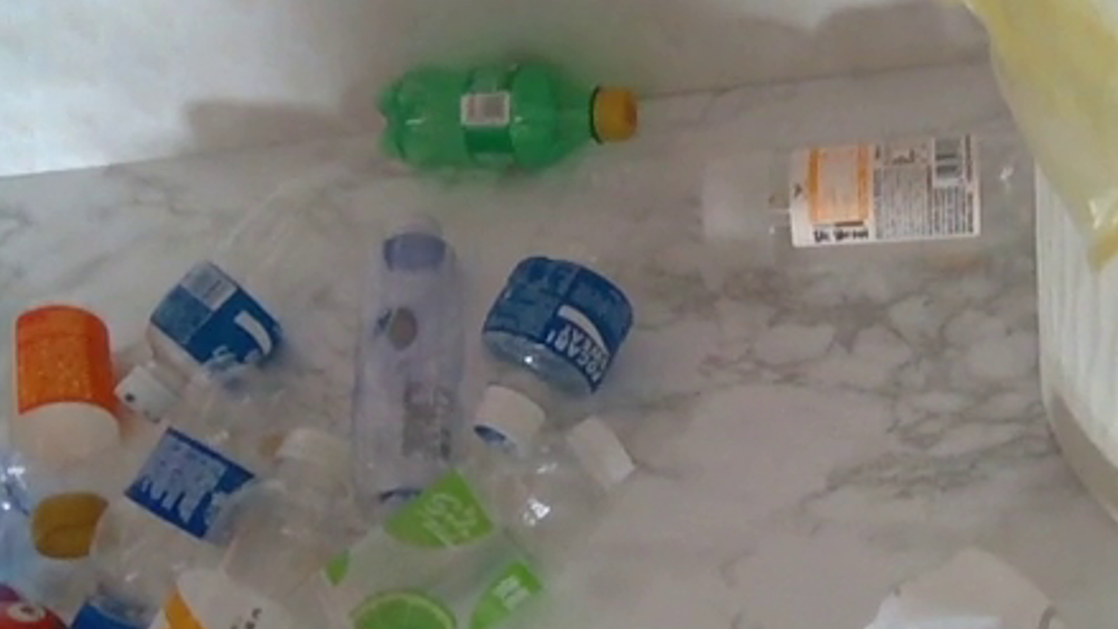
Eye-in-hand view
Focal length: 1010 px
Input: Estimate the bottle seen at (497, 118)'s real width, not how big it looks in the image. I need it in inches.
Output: 2.3
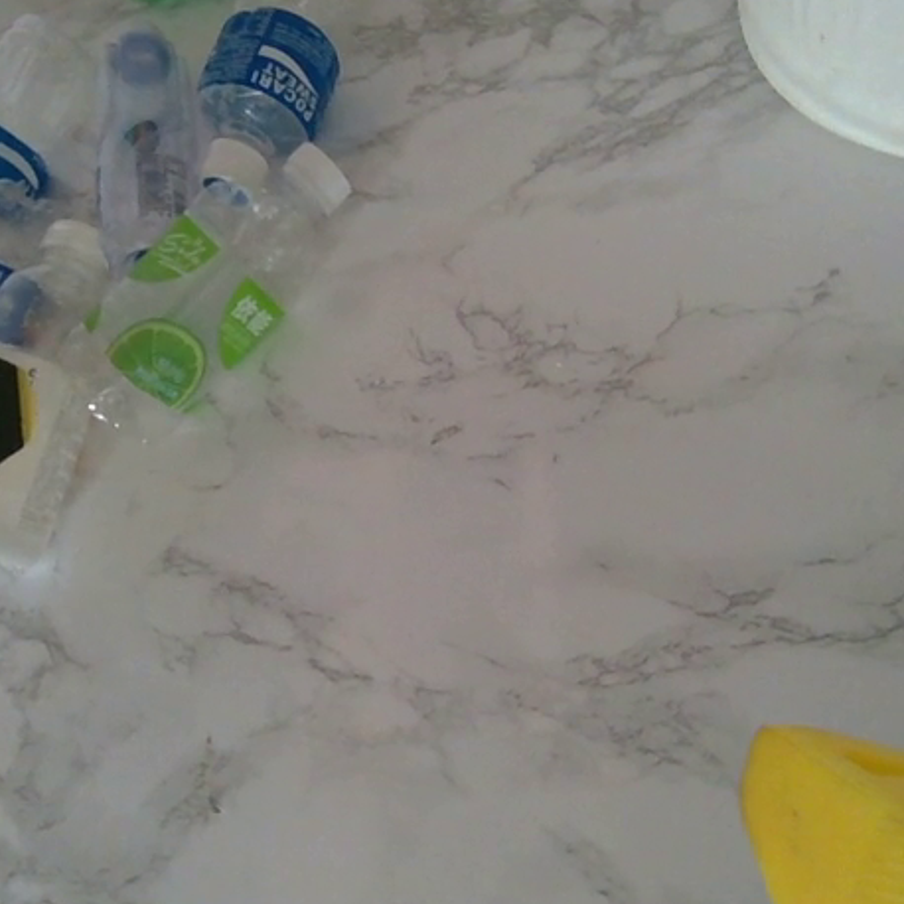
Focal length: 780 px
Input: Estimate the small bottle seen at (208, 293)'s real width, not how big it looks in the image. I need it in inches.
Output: 2.6
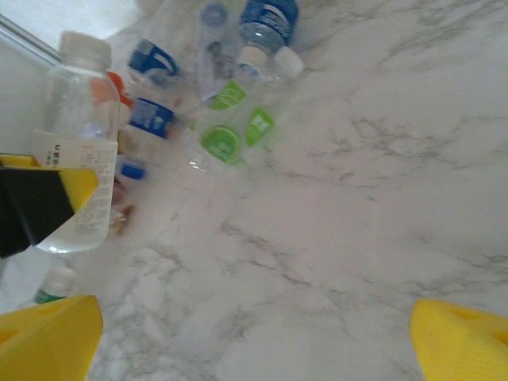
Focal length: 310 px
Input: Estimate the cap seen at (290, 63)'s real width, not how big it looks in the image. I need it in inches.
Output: 0.9
